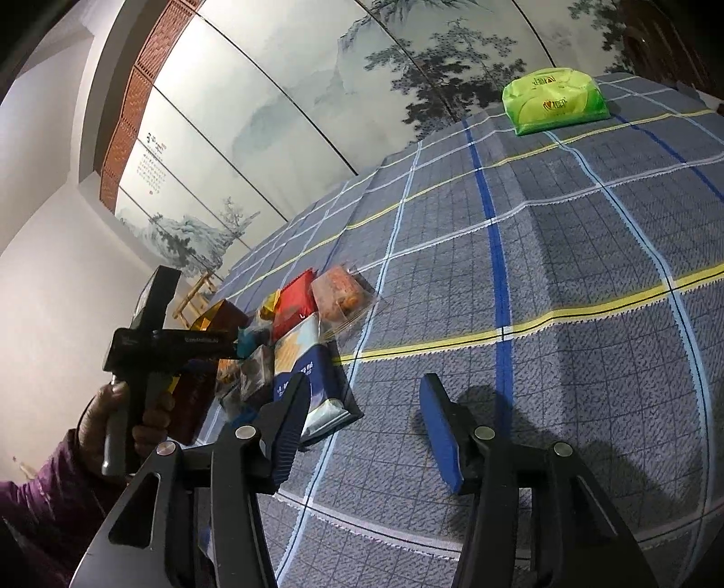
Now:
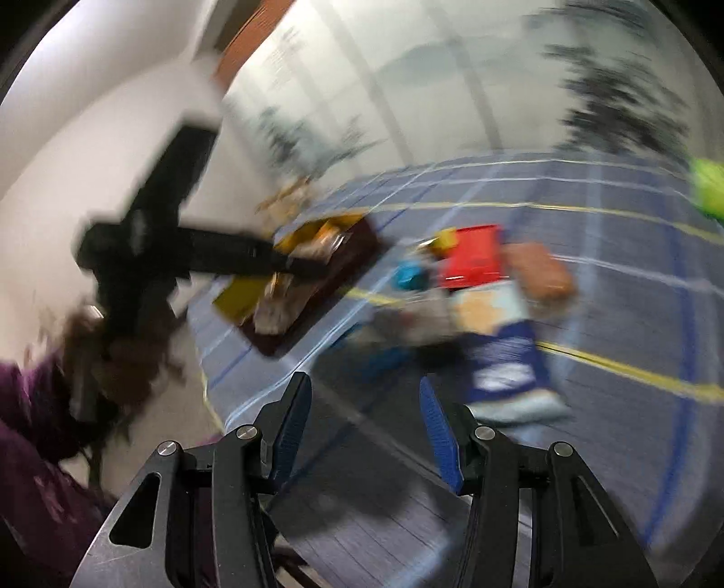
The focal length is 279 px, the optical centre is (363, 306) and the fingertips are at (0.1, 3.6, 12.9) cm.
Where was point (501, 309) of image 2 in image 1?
[301, 343]
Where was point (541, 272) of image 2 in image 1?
[330, 295]
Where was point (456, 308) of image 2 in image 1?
[274, 357]
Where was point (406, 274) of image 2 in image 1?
[241, 344]
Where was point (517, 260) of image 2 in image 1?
[318, 293]
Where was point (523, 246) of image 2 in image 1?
[322, 278]
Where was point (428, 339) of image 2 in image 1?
[250, 392]
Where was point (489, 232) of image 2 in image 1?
[305, 277]
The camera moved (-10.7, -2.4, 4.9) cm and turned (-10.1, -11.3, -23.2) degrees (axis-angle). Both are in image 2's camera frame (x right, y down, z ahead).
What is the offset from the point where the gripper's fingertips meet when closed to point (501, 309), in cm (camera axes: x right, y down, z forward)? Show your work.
In image 1: (301, 343)
Lens distortion: too large to triangulate
Depth by eye ≈ 18.5 cm
Right of the camera ≈ 10.0 cm
Down from the camera ≈ 0.2 cm
Offset = (right, down, depth) - fingertips = (10.0, 0.2, 18.5) - (0.1, 3.6, 12.9) = (9.9, -3.4, 5.6) cm
Would closing now pinch that exact spot? no
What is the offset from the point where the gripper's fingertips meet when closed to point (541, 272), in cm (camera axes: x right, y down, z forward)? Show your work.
In image 1: (330, 295)
Lens distortion: too large to triangulate
Depth by eye ≈ 18.8 cm
Right of the camera ≈ 14.2 cm
Down from the camera ≈ -2.8 cm
Offset = (right, down, depth) - fingertips = (14.2, -2.8, 18.8) - (0.1, 3.6, 12.9) = (14.1, -6.4, 5.9) cm
Would closing now pinch that exact spot? no
